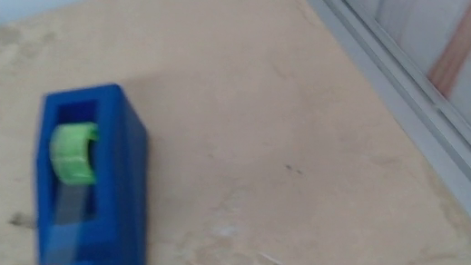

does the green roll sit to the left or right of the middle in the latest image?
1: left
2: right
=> 1
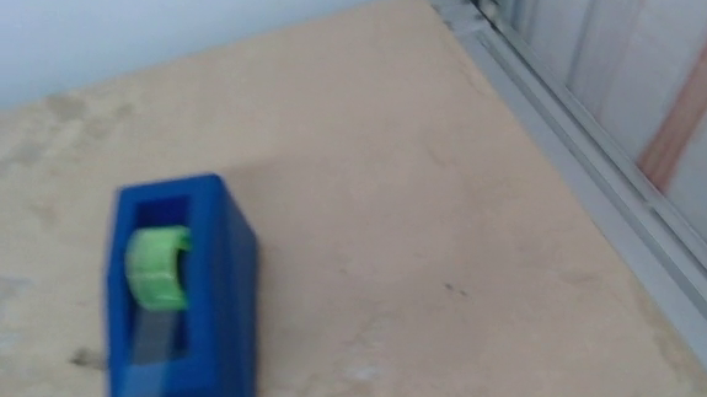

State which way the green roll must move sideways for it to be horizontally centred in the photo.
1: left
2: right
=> 2
